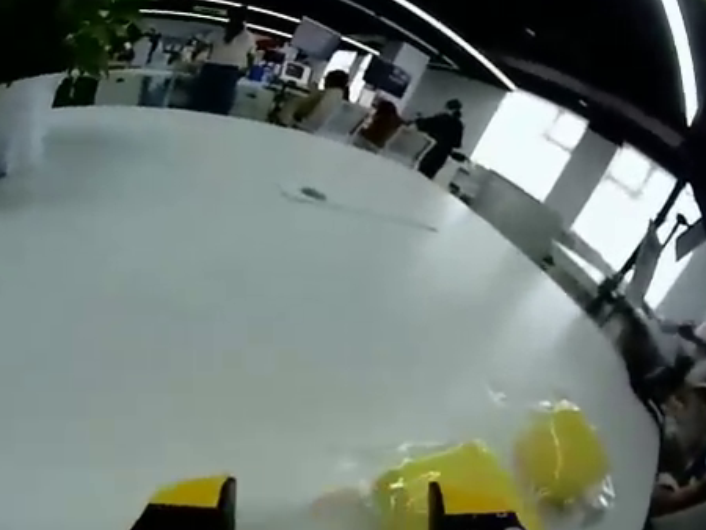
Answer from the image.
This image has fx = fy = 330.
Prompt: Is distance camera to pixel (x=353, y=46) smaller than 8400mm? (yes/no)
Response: yes

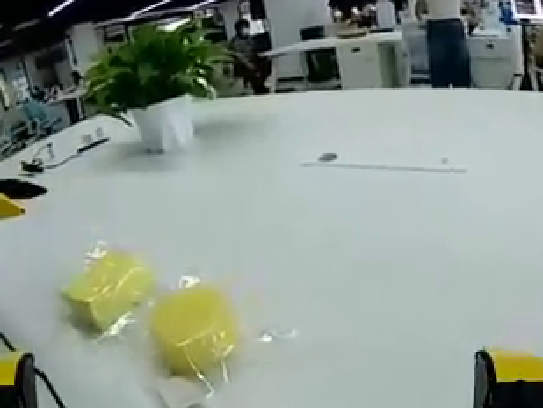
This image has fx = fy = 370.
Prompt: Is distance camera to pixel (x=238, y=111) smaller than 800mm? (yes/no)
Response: no

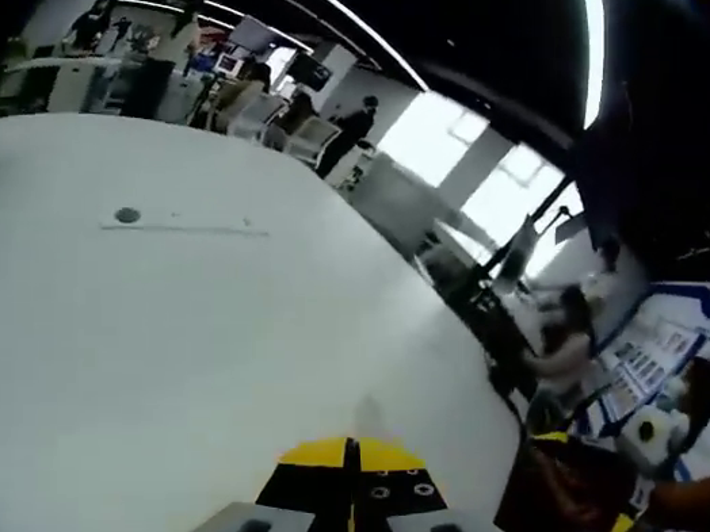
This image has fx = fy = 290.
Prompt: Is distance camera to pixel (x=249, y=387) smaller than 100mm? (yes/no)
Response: no

